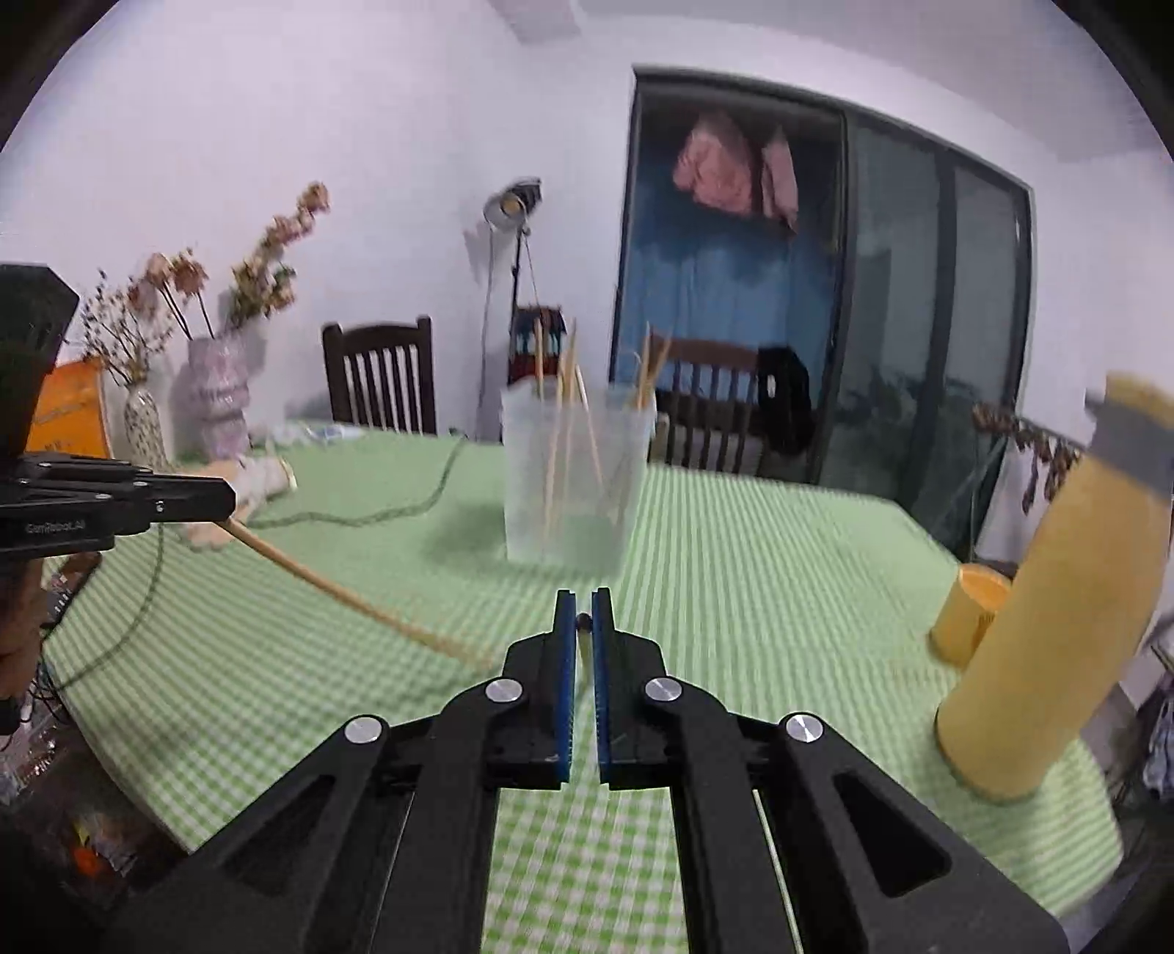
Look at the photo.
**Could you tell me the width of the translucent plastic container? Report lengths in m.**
0.131 meters

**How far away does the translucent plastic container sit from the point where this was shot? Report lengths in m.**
0.427 meters

